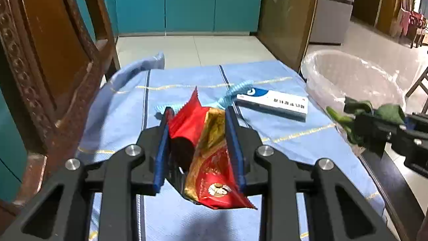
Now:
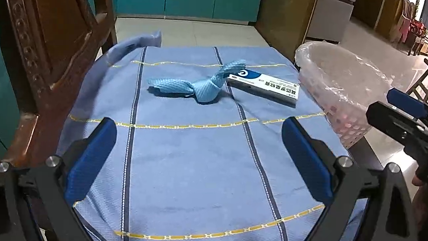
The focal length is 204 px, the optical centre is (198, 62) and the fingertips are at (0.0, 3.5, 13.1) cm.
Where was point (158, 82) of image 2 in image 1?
[165, 108]
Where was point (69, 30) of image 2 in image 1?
[69, 63]
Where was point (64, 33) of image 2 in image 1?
[65, 66]
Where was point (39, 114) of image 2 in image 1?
[47, 154]
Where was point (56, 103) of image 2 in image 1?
[62, 141]
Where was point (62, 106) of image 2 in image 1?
[68, 143]
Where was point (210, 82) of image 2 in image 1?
[218, 104]
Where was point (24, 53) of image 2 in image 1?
[25, 94]
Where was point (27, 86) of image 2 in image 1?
[32, 127]
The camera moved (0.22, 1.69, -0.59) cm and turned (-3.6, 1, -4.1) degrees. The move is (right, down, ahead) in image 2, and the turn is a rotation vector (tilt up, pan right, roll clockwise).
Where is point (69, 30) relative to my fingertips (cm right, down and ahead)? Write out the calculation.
Match in image 1: (69, 63)
Lens distortion: too large to triangulate
Depth by eye ≈ 22.7 cm
Right of the camera ≈ -16.9 cm
Down from the camera ≈ -4.2 cm
From the fingertips = (right, down, depth) − fingertips = (-16.9, -4.2, 22.7) − (0.0, 3.5, 13.1) = (-16.9, -7.7, 9.6) cm
Between the fingers? no
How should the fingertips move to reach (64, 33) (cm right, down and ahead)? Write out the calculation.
Match in image 1: (65, 66)
Lens distortion: too large to triangulate
Depth by eye ≈ 21.3 cm
Right of the camera ≈ -16.7 cm
Down from the camera ≈ -3.6 cm
From the fingertips = (right, down, depth) − fingertips = (-16.7, -3.6, 21.3) − (0.0, 3.5, 13.1) = (-16.7, -7.1, 8.2) cm
Between the fingers? no
